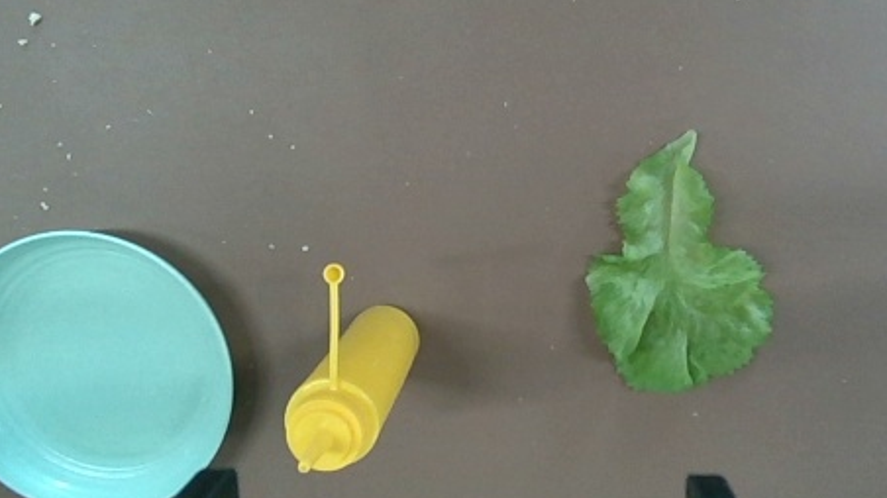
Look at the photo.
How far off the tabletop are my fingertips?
342 millimeters
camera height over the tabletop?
495 millimeters
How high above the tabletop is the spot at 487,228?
0 millimeters
